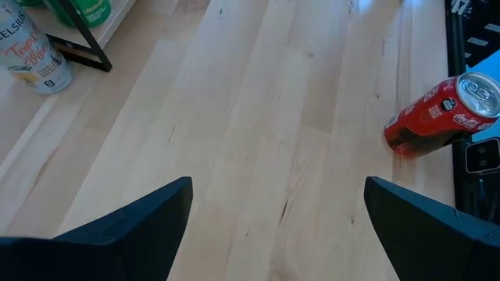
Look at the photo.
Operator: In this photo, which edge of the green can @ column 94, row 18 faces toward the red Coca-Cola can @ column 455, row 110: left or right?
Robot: right
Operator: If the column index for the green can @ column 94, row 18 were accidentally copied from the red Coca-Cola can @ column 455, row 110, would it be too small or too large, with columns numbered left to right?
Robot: too large
